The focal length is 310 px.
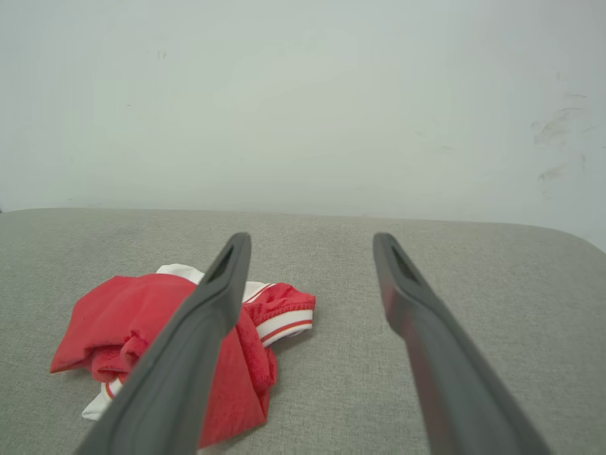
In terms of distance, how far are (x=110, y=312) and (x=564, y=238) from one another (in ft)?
1.871

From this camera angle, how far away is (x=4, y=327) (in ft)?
1.024

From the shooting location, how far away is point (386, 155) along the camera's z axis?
24.03 inches

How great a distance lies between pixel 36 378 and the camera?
263 millimetres

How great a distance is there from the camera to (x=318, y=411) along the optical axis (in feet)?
0.755

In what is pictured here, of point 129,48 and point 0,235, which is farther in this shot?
point 129,48

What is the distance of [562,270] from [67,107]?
95.6cm

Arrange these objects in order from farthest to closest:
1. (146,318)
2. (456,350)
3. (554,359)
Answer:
1. (554,359)
2. (146,318)
3. (456,350)

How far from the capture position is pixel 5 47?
0.629 m

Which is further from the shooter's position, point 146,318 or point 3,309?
point 3,309

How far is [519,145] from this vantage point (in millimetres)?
560

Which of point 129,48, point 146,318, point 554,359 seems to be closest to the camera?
point 146,318

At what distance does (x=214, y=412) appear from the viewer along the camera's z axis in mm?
201

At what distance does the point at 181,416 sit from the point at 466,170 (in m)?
0.660

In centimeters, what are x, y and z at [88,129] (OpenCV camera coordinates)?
(-49.1, -22.3, 69.3)

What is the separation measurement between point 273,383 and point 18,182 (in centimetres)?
96.2

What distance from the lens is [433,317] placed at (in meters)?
0.073

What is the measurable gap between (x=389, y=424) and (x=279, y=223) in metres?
0.322

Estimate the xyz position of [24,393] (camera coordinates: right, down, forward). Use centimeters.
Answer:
(-23.7, 14.1, 25.3)

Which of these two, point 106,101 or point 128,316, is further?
point 106,101

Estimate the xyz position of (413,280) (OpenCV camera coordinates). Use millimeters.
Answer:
(30, 14, 85)

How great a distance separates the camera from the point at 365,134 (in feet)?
1.959

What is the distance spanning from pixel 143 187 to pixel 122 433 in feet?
2.584
